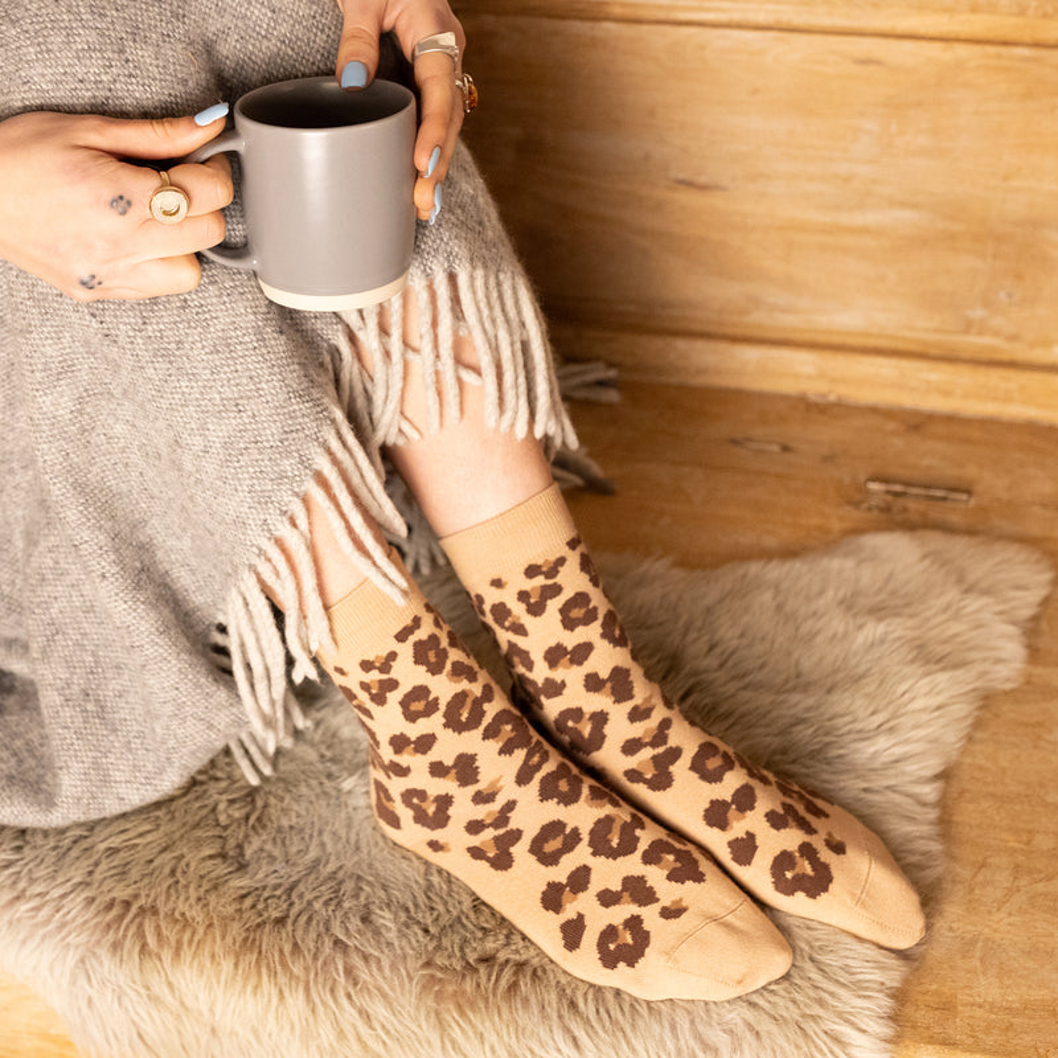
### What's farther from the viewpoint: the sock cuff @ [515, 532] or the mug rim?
the sock cuff

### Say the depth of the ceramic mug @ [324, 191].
~77.8 centimeters

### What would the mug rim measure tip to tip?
~8.3 centimeters

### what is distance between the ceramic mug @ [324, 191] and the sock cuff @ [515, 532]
~23.9 centimeters

